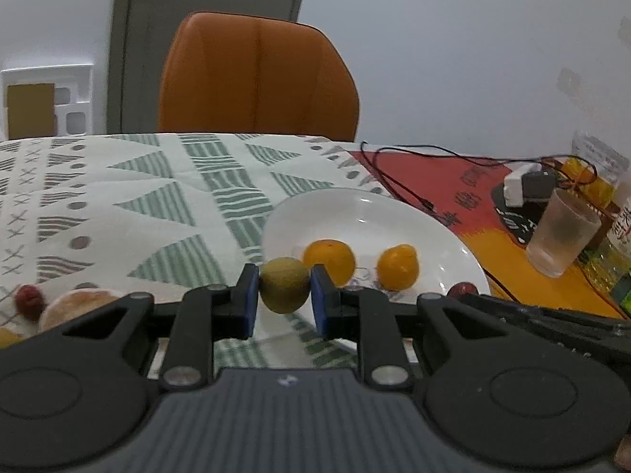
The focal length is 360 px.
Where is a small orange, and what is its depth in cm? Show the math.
Location: (334, 254)
Edge pixels: (309, 244), (353, 272)
Span in the image = √((353 - 309)² + (272 - 244)²) = 52 px
Actual span ≈ 4.1 cm
Distance from the camera = focal length · actual span / span in the image = 360 · 4.1 / 52 = 28.4 cm
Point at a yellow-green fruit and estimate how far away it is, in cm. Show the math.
Location: (284, 288)
Edge pixels: (284, 257), (284, 313)
Span in the image = 313 - 257 = 56 px
Actual span ≈ 2.2 cm
Distance from the camera = focal length · actual span / span in the image = 360 · 2.2 / 56 = 14.1 cm
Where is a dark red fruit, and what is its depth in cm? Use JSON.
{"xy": [30, 301], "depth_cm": 18.1}
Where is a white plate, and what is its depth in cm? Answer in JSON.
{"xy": [368, 222], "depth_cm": 34.7}
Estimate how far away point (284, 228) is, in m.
0.289
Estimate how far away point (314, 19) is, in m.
1.500
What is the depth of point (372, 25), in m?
1.170
